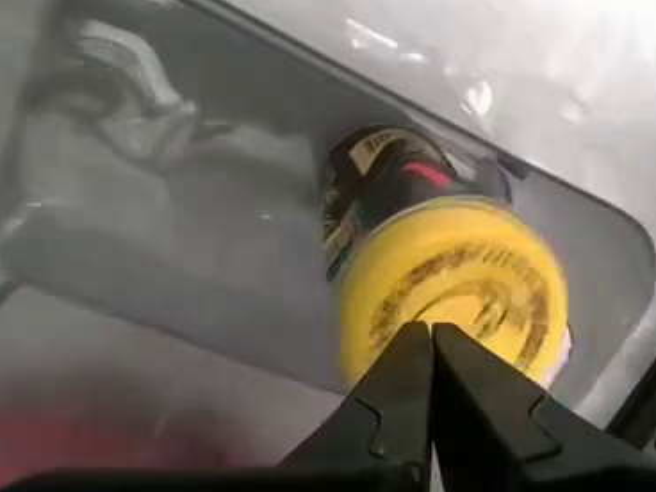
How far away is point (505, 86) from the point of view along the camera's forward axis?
207mm

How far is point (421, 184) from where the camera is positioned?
135 millimetres

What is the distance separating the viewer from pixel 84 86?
0.202 m

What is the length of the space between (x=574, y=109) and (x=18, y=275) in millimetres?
219

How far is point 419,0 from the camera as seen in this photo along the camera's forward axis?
0.195 metres

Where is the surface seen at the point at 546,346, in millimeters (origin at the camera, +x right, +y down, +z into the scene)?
(47, 21, 119)

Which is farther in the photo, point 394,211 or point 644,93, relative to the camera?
point 644,93

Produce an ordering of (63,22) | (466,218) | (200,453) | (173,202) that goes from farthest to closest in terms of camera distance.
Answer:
1. (200,453)
2. (173,202)
3. (63,22)
4. (466,218)

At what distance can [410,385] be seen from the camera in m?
0.076

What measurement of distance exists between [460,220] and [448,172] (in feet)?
0.138

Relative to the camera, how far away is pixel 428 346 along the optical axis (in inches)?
3.58

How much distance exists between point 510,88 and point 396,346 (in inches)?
5.86

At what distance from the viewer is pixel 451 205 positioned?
11.4 cm

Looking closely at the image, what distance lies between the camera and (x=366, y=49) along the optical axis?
0.200 metres

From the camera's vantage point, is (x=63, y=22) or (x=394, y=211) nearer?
(x=394, y=211)

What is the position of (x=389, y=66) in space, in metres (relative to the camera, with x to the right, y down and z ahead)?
(0.022, -0.063, 0.203)

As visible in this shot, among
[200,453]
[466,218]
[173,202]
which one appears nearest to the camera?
[466,218]

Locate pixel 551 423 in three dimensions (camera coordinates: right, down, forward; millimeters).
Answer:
(26, 20, 64)

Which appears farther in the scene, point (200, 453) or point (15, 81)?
point (200, 453)

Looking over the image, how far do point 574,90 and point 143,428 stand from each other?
0.737 feet

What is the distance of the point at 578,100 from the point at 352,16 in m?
0.090

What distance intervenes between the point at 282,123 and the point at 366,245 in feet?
0.341

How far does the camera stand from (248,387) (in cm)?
25.1
